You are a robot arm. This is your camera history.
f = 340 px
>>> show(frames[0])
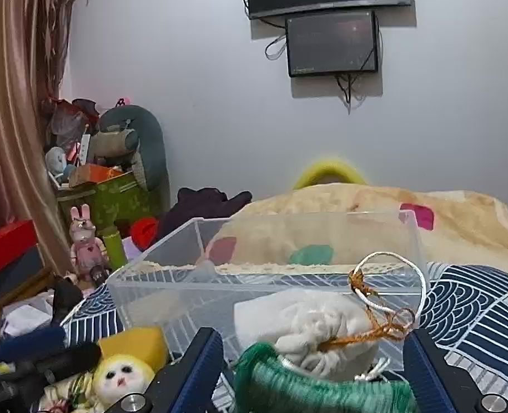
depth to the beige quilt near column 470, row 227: 0.659 meters
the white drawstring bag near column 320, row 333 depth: 0.154 meters
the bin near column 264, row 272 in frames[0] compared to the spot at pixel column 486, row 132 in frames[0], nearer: the bin near column 264, row 272 in frames[0]
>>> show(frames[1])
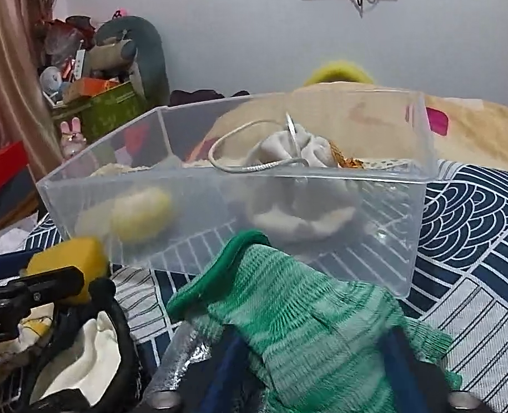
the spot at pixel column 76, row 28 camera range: 1.580 meters
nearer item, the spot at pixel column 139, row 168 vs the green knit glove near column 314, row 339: the green knit glove near column 314, row 339
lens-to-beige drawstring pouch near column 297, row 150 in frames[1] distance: 0.192 meters
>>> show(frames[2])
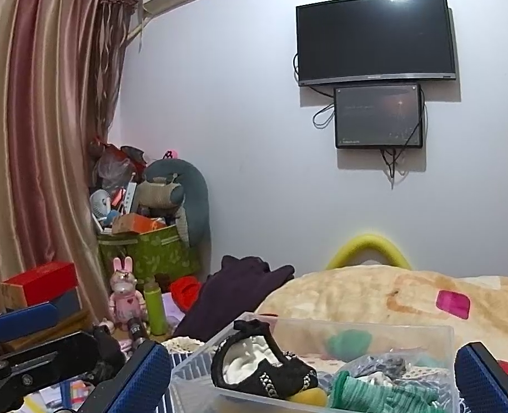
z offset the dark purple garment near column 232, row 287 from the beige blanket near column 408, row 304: 0.218 meters
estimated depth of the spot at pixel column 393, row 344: 0.340 meters
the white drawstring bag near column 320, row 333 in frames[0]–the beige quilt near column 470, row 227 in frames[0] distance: 0.677 meters
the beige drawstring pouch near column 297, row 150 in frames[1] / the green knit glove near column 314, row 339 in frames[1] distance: 0.116 meters
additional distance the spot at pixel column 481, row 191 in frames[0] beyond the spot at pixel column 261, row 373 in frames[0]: 1.200 meters
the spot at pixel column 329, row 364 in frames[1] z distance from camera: 0.097 meters
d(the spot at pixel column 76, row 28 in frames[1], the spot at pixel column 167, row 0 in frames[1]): 0.570 meters
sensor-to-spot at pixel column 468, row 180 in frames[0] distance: 1.344 meters
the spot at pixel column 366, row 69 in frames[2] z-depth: 1.386 meters
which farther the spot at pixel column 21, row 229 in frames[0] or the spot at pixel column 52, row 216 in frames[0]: the spot at pixel column 52, row 216 in frames[0]
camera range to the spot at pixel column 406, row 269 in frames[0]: 0.345 meters
